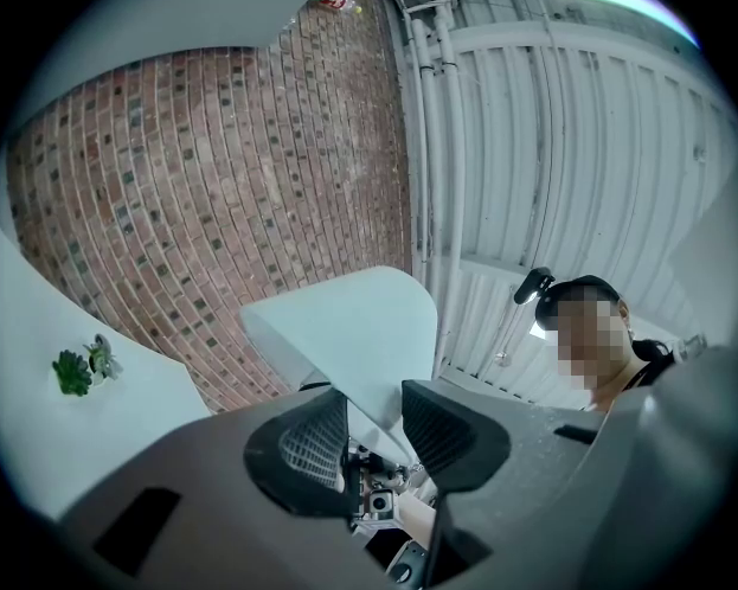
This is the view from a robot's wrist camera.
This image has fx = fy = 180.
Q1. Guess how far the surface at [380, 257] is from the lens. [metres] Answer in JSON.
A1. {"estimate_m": 1.418}

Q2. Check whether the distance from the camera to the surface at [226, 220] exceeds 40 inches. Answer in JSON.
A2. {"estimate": false}

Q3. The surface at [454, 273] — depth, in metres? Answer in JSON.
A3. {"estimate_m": 1.520}

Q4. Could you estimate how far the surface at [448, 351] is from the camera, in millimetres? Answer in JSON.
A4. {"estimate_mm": 2676}

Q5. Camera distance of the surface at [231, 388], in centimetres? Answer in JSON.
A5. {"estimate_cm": 77.7}

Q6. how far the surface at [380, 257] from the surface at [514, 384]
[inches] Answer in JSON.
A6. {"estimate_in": 105.5}

